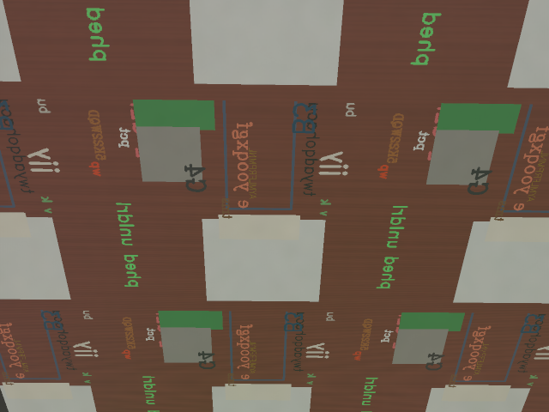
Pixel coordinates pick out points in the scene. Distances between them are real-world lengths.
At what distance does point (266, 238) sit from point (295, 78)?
2.65 inches

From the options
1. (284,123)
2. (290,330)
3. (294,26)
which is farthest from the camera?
(290,330)

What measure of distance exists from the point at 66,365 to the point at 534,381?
0.674ft

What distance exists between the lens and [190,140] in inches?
9.56

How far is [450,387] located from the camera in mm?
329

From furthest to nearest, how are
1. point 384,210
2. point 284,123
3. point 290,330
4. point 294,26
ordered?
1. point 290,330
2. point 384,210
3. point 284,123
4. point 294,26

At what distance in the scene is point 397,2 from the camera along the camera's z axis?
0.213 m

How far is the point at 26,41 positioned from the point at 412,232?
0.480ft

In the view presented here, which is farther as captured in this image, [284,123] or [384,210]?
[384,210]

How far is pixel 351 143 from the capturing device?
244 mm

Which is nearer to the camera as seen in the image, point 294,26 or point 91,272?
point 294,26

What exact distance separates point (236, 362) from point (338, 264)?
7.1 cm

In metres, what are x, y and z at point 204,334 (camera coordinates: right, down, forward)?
(-0.029, 0.053, 0.305)

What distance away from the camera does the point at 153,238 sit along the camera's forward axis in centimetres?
27.0

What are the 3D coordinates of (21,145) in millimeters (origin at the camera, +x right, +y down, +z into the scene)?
(-84, -20, 244)

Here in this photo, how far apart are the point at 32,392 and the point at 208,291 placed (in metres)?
0.105

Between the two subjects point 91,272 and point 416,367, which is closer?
point 91,272

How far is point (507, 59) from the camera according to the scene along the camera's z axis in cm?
22.5

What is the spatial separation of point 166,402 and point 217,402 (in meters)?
0.023

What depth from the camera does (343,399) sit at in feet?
1.095

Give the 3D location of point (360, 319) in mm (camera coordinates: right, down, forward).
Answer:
(35, 46, 300)

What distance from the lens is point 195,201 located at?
0.259 metres

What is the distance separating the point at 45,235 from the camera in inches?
10.60
